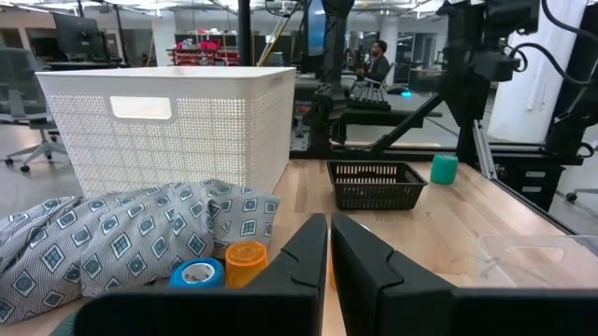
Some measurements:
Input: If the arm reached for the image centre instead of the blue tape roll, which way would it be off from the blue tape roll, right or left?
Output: Right
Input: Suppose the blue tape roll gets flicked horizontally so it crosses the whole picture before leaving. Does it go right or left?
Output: Right
